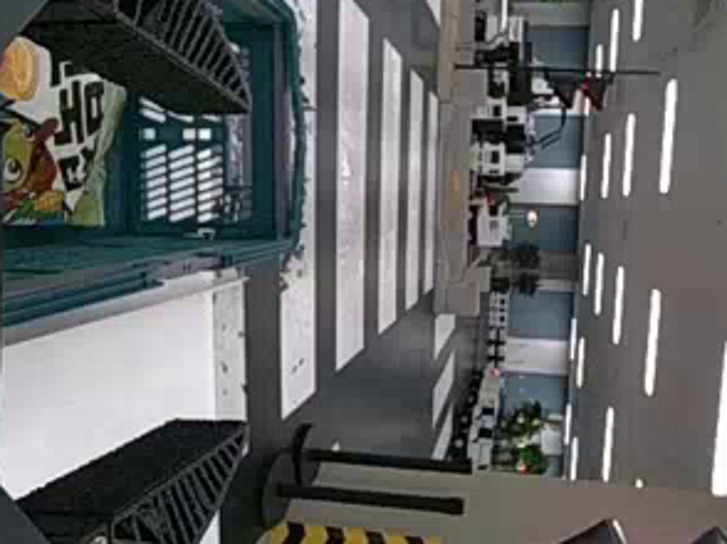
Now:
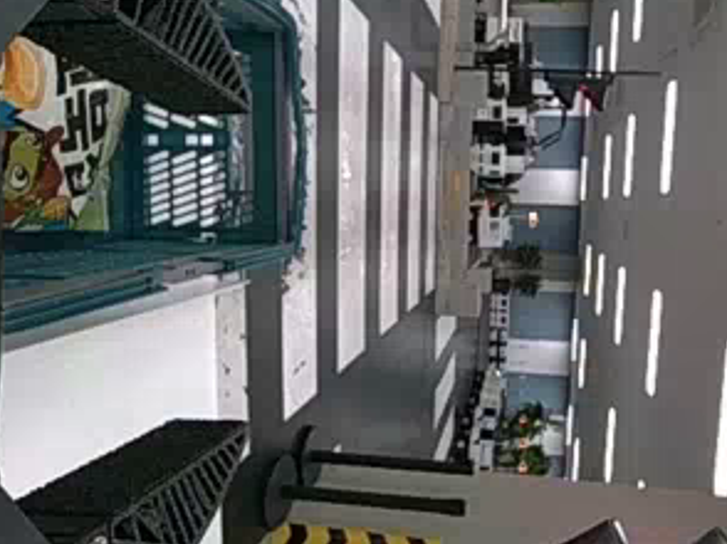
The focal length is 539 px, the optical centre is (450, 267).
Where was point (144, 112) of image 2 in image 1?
[141, 106]
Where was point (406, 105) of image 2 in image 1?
[406, 104]
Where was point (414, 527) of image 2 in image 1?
[412, 526]
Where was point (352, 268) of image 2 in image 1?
[351, 267]
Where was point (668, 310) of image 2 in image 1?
[667, 310]
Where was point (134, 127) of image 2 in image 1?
[131, 121]
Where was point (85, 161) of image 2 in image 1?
[80, 155]
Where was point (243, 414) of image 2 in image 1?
[241, 413]
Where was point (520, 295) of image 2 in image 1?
[519, 294]
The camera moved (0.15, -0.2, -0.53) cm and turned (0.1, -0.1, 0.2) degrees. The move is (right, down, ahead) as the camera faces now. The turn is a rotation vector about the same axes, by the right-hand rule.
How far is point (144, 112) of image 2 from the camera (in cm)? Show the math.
In image 1: (141, 106)
Lens distortion: small
Without the rotation = (141, 106) rotated by (-0.1, 0.1, -0.2) degrees = (142, 108)
Shift in y = 108 − 112 = -4 px, too small to triangulate
Depth by eye ≈ 47.8 cm
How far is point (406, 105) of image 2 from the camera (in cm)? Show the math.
In image 1: (406, 104)
Lens distortion: small
Without the rotation = (406, 104) rotated by (-0.1, 0.1, -0.2) degrees = (406, 105)
Shift in x = 406 − 406 = 0 px, too small to triangulate
Depth by eye ≈ 463.9 cm
